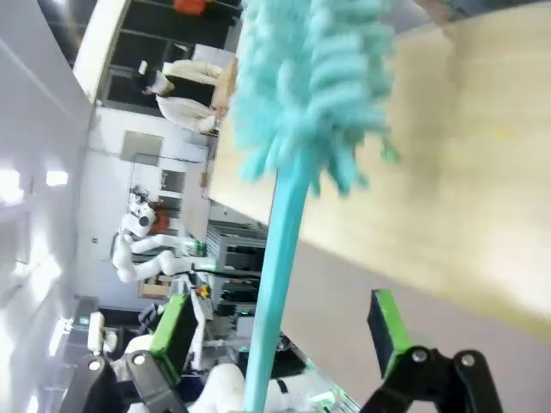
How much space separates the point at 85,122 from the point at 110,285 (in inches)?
127.13

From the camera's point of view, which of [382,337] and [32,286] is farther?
[32,286]

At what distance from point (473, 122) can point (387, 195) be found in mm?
90

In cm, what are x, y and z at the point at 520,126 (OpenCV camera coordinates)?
(14.4, -5.1, 13.7)

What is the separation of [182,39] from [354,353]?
6176 mm

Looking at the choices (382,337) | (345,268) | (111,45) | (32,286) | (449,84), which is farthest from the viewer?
(111,45)

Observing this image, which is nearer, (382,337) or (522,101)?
(382,337)

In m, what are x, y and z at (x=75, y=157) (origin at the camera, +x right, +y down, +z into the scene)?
(-3.486, -0.970, 4.601)

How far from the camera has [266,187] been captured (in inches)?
17.30

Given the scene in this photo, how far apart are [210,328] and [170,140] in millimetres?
4331

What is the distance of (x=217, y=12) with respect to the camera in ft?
17.32

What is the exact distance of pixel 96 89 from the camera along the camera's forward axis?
4.75 m

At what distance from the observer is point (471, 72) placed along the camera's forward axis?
168 mm

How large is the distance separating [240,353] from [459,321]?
88.84 inches

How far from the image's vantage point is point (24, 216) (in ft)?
8.40

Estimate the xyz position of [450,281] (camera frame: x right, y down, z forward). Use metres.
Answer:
(0.112, 0.044, 0.174)

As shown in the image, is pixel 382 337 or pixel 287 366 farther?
pixel 287 366

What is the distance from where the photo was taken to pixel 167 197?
5.88 m

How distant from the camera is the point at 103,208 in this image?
5.37m

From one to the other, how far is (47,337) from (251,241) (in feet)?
11.87

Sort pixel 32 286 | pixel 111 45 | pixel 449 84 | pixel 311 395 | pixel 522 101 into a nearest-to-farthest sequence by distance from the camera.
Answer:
pixel 522 101
pixel 449 84
pixel 311 395
pixel 32 286
pixel 111 45

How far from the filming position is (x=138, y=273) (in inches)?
78.82

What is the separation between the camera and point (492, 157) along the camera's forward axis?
155 mm
